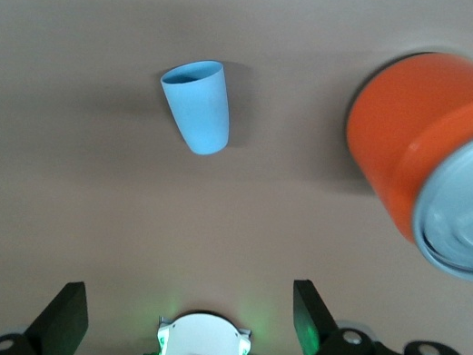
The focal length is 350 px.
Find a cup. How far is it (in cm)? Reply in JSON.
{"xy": [194, 86], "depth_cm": 40.3}
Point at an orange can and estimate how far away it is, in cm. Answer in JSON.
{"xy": [424, 121], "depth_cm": 31.8}
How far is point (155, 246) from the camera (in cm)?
61.9
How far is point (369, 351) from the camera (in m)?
0.10
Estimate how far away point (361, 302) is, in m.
0.64
